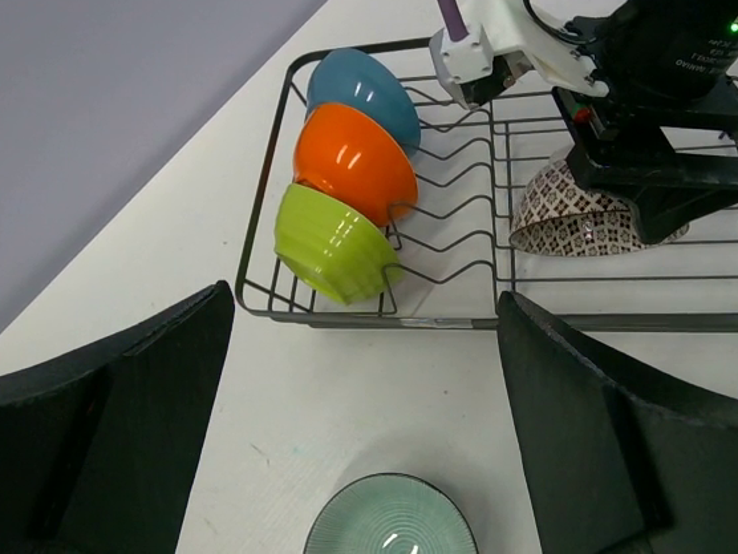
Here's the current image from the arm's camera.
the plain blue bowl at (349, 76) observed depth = 0.424m
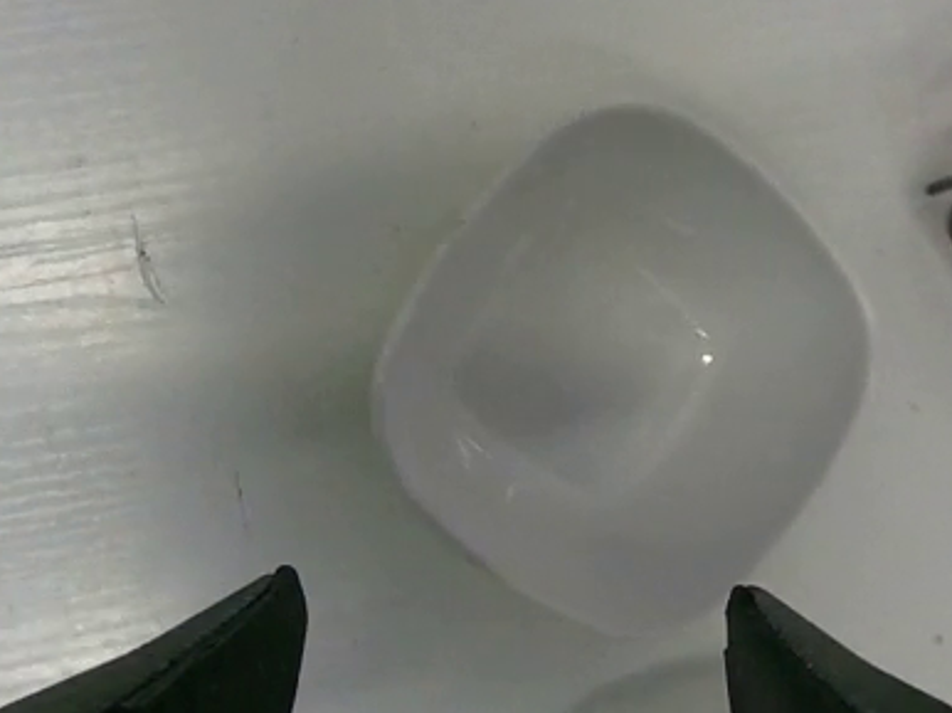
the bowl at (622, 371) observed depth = 0.251m
